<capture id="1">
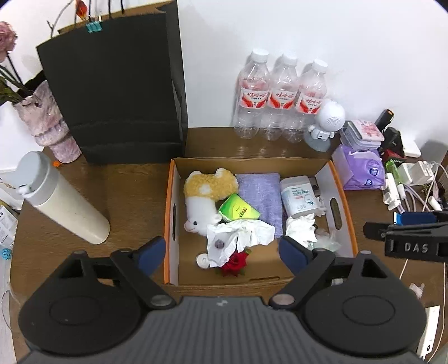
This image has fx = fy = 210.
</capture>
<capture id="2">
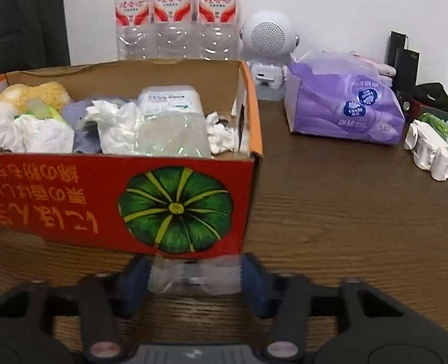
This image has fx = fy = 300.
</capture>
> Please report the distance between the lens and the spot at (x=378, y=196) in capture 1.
449mm.
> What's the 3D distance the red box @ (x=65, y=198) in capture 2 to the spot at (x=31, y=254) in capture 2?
56mm.
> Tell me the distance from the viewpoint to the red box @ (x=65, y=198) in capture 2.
147mm.
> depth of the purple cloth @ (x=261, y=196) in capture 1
399mm.
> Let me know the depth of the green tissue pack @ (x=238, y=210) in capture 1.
369mm.
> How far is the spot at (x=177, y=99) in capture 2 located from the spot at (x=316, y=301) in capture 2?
234mm.
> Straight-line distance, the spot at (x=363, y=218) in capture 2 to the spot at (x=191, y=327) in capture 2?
151mm.
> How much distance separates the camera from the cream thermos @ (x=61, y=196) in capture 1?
222mm.
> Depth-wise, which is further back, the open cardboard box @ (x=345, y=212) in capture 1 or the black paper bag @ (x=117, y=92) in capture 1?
The open cardboard box.
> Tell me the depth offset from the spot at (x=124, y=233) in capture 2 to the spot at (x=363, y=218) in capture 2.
52mm.
